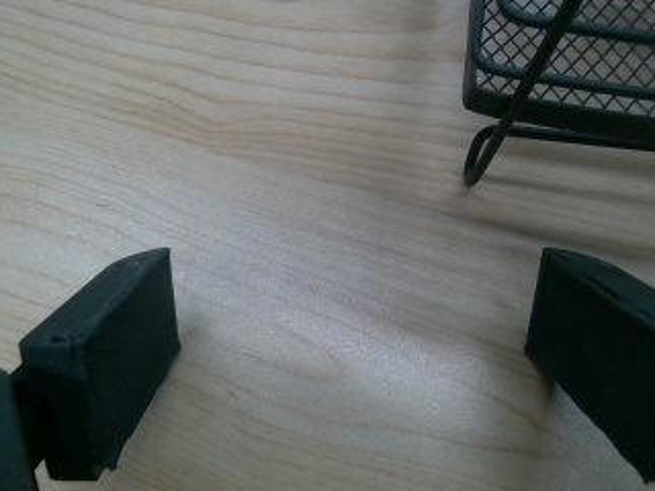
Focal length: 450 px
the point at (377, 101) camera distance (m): 0.14
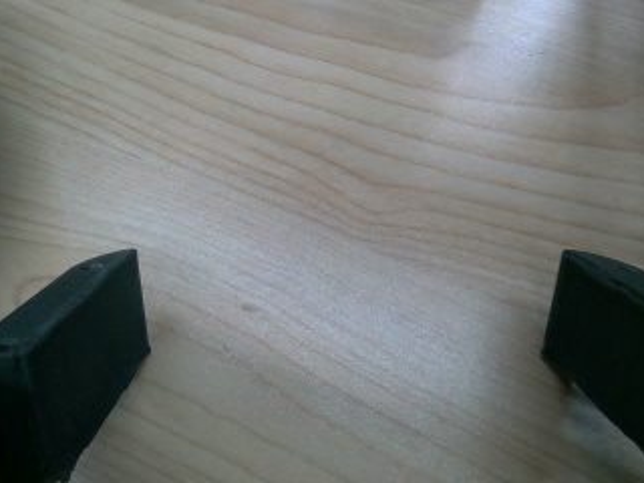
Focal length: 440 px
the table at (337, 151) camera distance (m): 0.12
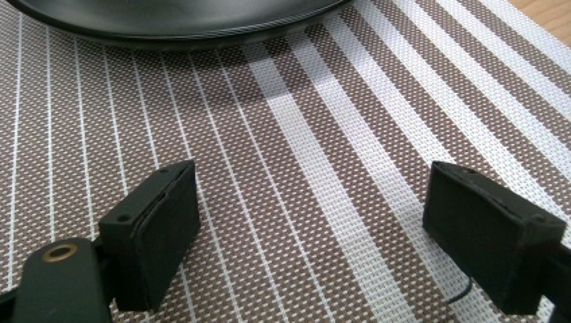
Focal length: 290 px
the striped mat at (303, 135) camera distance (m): 0.12
